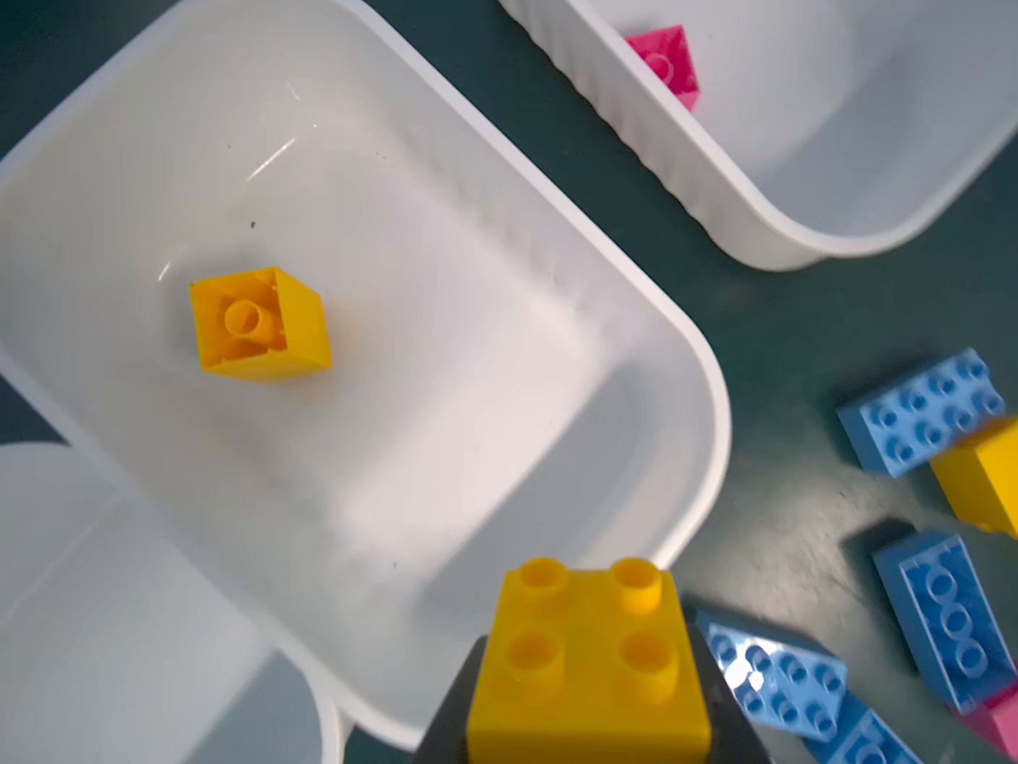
Which half of a mirrored copy of this photo contains the blue brick @ (901,424), right or left?
Answer: left
Would a coin placed midway between the blue brick @ (901,424) and the yellow brick @ (587,693) be on the left of the yellow brick @ (587,693) in the photo?
Answer: no
With fake shallow focus locked on the nearest part of the scene, which of the yellow brick @ (587,693) or the pink lego @ (659,47) would look crisper?
Answer: the yellow brick
Which would a lidar pulse from the camera bounce back from sooner: the blue brick @ (901,424) or the yellow brick @ (587,693)?
Answer: the yellow brick
